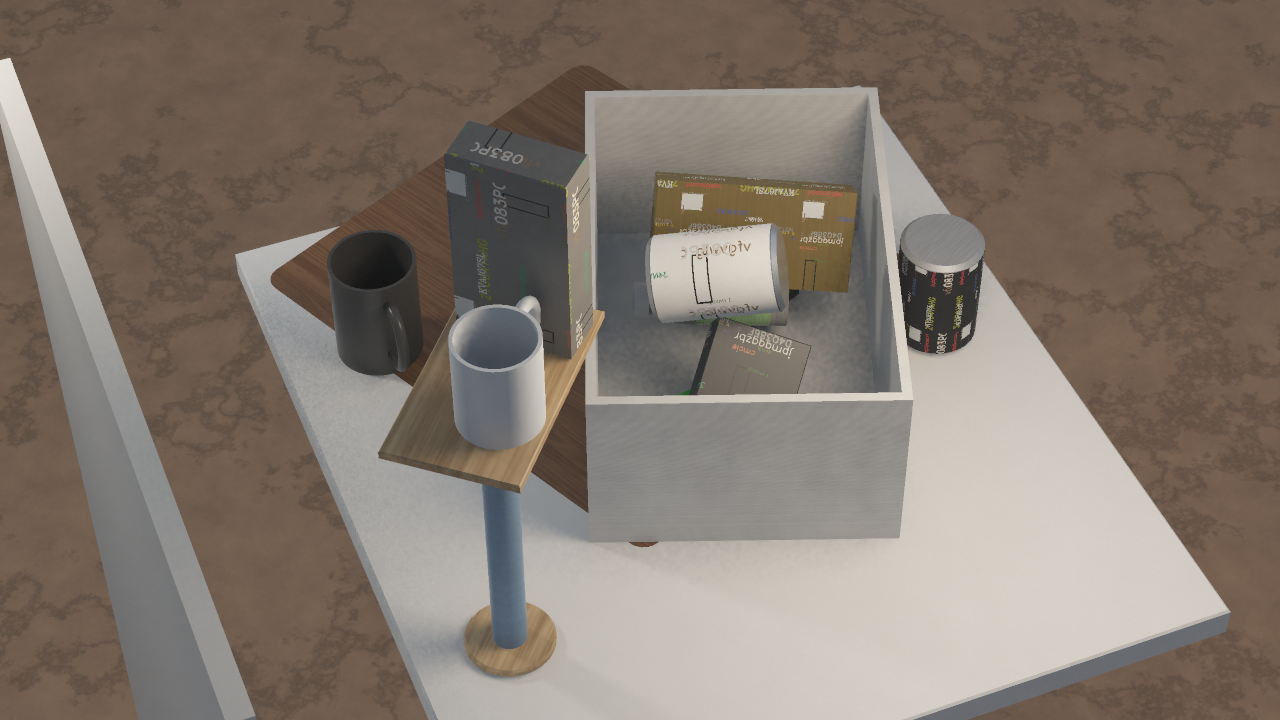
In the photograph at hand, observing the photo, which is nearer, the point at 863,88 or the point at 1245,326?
the point at 863,88

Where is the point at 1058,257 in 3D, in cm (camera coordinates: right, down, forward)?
(58.0, -14.2, 375.9)

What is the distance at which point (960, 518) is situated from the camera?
2.289 m

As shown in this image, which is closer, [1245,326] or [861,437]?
[861,437]

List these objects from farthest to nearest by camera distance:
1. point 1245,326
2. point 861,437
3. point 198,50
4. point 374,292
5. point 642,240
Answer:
point 198,50
point 1245,326
point 642,240
point 374,292
point 861,437

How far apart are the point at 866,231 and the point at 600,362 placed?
269mm

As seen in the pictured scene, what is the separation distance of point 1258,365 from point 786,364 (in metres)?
1.507

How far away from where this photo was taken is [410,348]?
2402 millimetres

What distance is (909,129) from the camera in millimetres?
3945

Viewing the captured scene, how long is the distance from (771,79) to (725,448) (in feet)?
6.240

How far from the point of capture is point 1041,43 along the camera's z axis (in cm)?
407.9

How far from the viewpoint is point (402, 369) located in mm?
2363

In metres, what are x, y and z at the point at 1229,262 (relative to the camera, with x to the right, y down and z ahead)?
(0.815, -0.135, 3.751)

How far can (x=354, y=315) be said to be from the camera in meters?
2.356

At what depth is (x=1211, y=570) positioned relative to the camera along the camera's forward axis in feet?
11.062

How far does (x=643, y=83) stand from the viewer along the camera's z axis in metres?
4.019

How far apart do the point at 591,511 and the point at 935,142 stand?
180.0 centimetres
